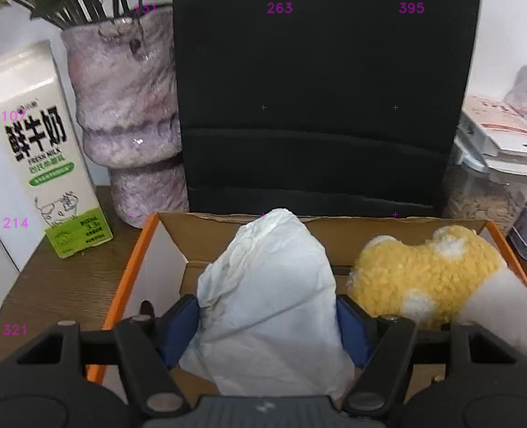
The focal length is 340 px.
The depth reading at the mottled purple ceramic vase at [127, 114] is 28.4 cm.
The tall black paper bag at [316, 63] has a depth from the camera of 26.1 cm.
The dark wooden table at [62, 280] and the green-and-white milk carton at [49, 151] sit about 14.2 cm from each other.
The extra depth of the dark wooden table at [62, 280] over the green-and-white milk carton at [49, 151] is 4.5 cm.
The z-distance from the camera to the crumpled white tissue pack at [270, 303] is 13.8 cm.
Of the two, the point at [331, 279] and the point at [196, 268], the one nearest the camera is the point at [331, 279].
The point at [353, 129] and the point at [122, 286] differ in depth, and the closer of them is the point at [122, 286].
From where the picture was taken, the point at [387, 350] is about 8.0 cm away.
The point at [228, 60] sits 26.8 cm from the camera.
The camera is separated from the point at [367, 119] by 28.2 cm.
